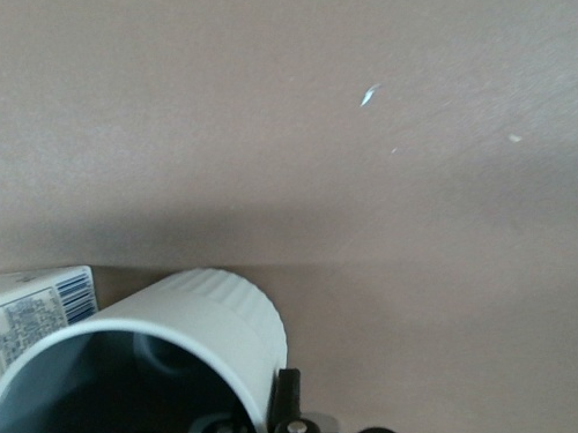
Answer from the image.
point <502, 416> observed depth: 20 cm
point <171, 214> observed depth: 21 cm
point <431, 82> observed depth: 19 cm
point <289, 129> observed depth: 20 cm
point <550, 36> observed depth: 18 cm
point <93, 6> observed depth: 21 cm
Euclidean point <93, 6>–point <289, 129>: 11 cm
